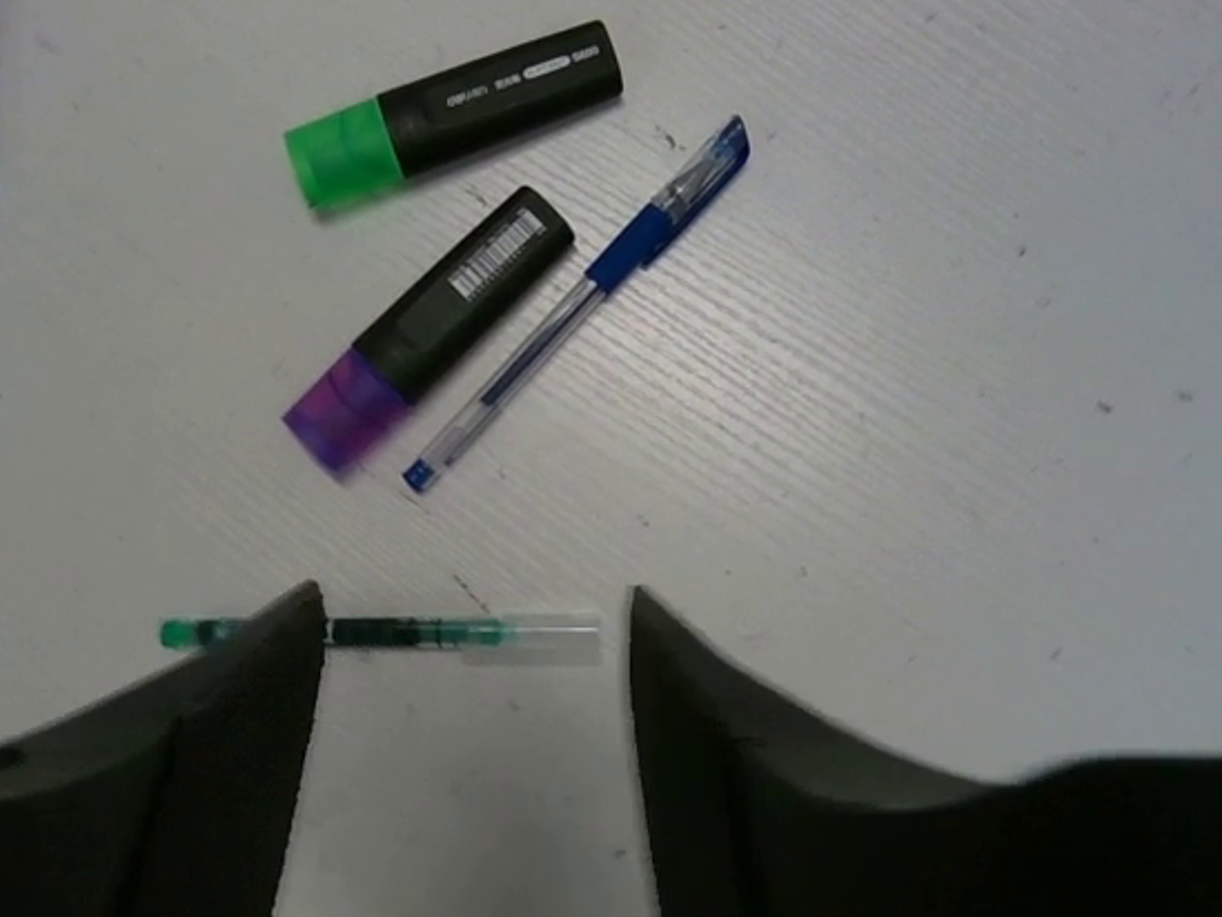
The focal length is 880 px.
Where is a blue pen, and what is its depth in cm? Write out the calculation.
Pixel: (675, 205)
Edge pixels: (407, 483), (747, 133)
Size in the image = sqrt((747 - 407)^2 + (483 - 133)^2) = 488 px
Actual size ≈ 14.8 cm
Depth = focal length * actual size / size in the image = 880 * 14.8 / 488 = 26.7 cm
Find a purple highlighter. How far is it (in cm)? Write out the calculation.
Pixel: (403, 355)
Edge pixels: (308, 450), (550, 208)
Size in the image = sqrt((550 - 308)^2 + (450 - 208)^2) = 342 px
Actual size ≈ 10.4 cm
Depth = focal length * actual size / size in the image = 880 * 10.4 / 342 = 26.8 cm
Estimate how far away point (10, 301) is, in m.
0.296
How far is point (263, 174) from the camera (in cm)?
28.6
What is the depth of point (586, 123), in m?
0.273
